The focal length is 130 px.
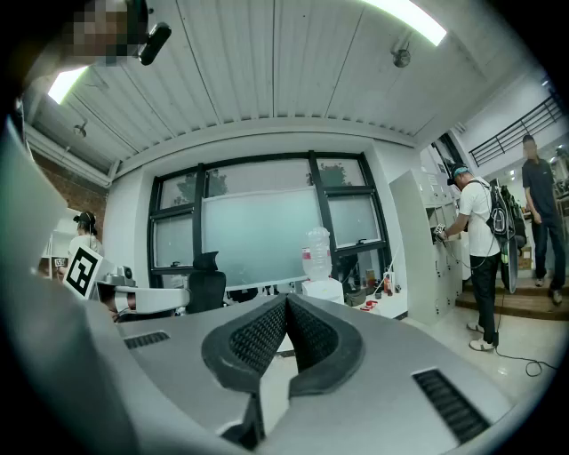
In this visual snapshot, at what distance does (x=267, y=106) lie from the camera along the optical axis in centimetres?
132.2

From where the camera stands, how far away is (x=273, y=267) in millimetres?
1639

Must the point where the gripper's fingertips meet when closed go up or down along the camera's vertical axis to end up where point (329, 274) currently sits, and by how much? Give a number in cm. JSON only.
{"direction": "down", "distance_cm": 35.2}

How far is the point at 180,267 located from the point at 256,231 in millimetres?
1153

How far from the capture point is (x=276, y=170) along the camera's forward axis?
189.1 cm

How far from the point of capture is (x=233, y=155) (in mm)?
1748

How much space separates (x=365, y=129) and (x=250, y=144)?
1.812 meters

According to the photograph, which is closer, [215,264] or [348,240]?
[215,264]

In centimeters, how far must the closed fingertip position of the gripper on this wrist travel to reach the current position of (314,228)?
105.9

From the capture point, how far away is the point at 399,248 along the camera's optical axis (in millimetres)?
1473

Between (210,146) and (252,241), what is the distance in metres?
1.421

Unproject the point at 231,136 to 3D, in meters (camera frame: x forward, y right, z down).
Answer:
(1.493, -0.732, -1.195)

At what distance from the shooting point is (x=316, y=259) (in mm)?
1096

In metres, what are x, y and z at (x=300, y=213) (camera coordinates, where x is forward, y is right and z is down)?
(1.787, 0.184, -0.180)

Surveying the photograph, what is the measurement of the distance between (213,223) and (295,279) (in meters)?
1.304

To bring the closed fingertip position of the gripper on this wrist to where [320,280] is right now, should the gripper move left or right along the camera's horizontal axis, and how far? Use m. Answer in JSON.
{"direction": "right", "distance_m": 0.294}

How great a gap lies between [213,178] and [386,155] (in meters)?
2.718

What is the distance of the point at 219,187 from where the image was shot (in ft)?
5.857

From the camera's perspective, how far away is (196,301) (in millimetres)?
963

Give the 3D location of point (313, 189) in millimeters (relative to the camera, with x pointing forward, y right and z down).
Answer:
(1870, 375, -539)

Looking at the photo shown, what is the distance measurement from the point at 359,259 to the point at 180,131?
3.259 meters

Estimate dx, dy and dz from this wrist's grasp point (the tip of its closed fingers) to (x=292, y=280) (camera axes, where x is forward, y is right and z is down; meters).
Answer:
(1.524, 0.079, 0.623)

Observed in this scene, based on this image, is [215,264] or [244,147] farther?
[244,147]

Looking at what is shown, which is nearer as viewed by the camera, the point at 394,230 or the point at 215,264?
the point at 215,264

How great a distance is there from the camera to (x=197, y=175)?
1.674m

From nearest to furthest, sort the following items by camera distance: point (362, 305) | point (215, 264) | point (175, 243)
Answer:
point (215, 264) < point (362, 305) < point (175, 243)

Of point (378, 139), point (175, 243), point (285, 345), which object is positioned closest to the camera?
point (285, 345)
